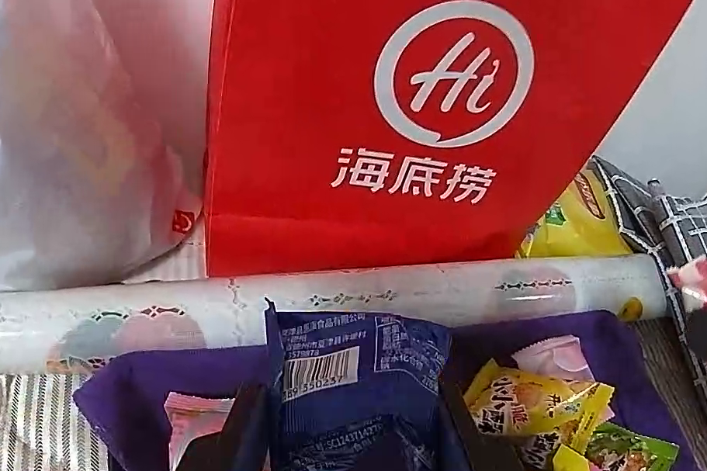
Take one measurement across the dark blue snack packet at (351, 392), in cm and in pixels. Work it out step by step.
Physical size ≈ 4.1 cm
Edges: (345, 470), (358, 312)
Size in pixels = √((358 - 345)² + (470 - 312)²) = 159 px
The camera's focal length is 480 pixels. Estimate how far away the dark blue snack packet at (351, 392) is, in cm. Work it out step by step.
Distance from the camera = focal length × physical size / size in pixels = 480 × 4.1 / 159 = 12.4 cm
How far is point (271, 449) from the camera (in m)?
0.112
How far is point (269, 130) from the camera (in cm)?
22.2
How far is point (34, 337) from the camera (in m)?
0.192
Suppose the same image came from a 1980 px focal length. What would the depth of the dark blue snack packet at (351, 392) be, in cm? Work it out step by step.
Distance from the camera = focal length × physical size / size in pixels = 1980 × 4.1 / 159 = 51.1 cm
